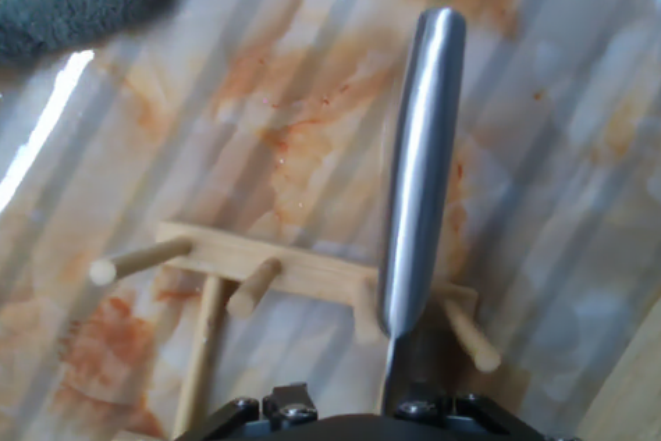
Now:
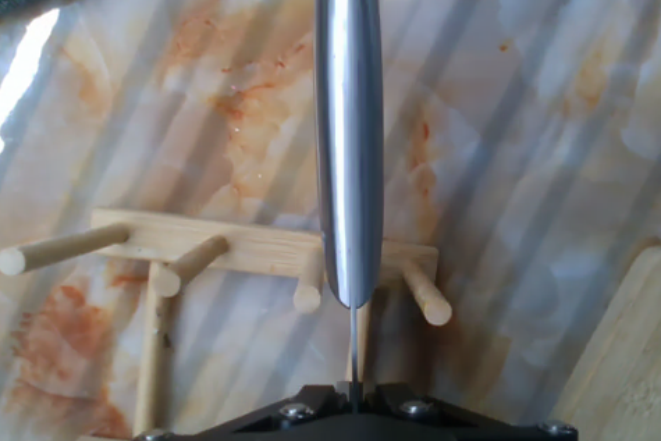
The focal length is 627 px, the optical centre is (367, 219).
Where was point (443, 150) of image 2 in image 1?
[475, 189]
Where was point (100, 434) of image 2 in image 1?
[137, 440]
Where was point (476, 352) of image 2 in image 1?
[497, 383]
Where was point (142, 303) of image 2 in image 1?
[187, 318]
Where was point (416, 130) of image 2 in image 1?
[451, 169]
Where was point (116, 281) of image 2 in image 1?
[160, 296]
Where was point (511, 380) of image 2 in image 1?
[529, 412]
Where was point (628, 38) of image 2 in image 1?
[657, 92]
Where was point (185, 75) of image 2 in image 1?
[237, 109]
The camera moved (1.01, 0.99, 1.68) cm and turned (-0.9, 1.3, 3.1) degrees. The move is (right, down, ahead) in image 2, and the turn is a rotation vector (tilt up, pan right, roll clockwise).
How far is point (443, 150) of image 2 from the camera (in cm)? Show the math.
In image 1: (475, 189)
Lens distortion: small
Corrected for the turn = (475, 189) rotated by (0.9, -1.3, -3.1) degrees = (458, 174)
Disparity in y = 174 - 150 = 24 px
Pixels from centre = 174 - 219 = -45 px
Depth = (focal length * move down - pixels from centre * move ahead) / disparity = (627 * 0.99 - (-45) * 1.68) / 24 = (620.73 - (-75.6)) / 24 = 696.33 / 24 = 29.0 cm
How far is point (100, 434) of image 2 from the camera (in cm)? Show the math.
In image 1: (137, 440)
Lens distortion: small
Corrected for the turn = (137, 440) rotated by (0.9, -1.3, -3.1) degrees = (134, 443)
Disparity in x = 134 - 100 = 34 px
Pixels from centre = 134 - 367 = -233 px
Depth = (focal length * move right - pixels from centre * move ahead) / disparity = (627 * 1.01 - (-233) * 1.68) / 34 = (633.27 - (-391.44)) / 34 = 1024.71 / 34 = 30.1 cm
